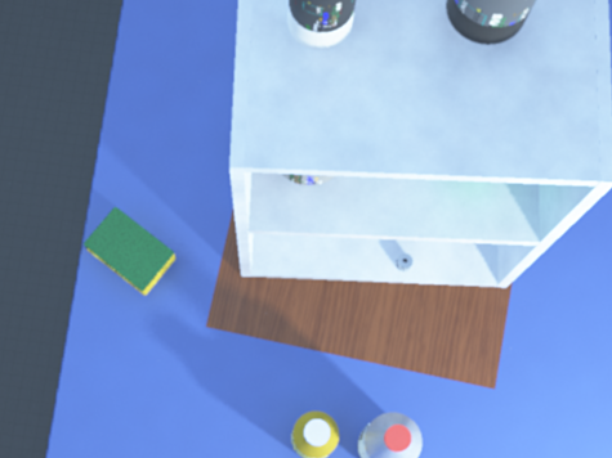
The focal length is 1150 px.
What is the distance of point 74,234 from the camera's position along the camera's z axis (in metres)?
2.246

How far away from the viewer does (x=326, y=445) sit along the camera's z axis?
1.365 meters

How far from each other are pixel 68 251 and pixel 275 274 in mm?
855

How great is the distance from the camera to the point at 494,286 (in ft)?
4.966

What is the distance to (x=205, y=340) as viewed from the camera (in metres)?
1.486

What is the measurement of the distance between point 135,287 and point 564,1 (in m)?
0.672

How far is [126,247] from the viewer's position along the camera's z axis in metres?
1.476

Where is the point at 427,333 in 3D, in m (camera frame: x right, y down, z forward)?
(0.156, 0.136, 1.497)

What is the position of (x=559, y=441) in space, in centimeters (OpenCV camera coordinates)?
(31.9, 26.8, 147.0)

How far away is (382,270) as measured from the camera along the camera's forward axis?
1502mm

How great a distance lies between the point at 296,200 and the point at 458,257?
0.321 metres

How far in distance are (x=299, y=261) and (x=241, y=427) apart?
22.6 cm

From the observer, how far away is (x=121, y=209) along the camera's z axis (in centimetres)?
152.4

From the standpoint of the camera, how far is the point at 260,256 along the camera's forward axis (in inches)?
59.11

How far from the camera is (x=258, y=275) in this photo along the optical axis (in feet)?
4.935

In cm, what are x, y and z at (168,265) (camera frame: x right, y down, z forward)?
(-18.0, 4.8, 149.4)
